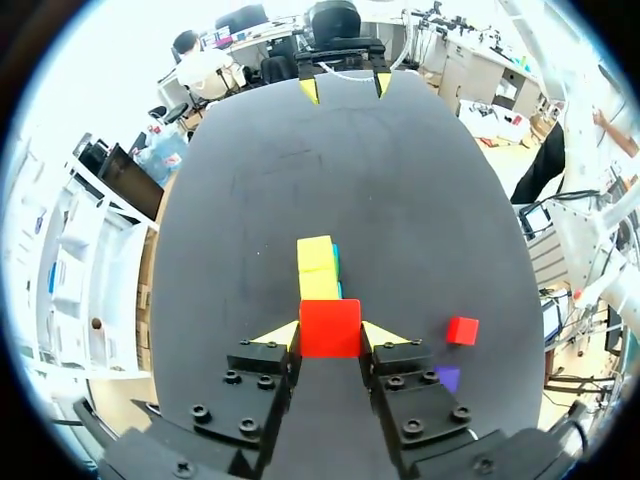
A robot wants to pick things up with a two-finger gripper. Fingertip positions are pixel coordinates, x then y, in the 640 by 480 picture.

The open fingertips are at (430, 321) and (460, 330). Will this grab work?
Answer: No

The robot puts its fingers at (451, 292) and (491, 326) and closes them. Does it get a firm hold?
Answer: No

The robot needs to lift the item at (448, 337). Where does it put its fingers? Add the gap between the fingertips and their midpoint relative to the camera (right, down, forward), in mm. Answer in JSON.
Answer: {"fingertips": [[441, 360], [472, 303]], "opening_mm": 86, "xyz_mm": [163, 110, 214]}

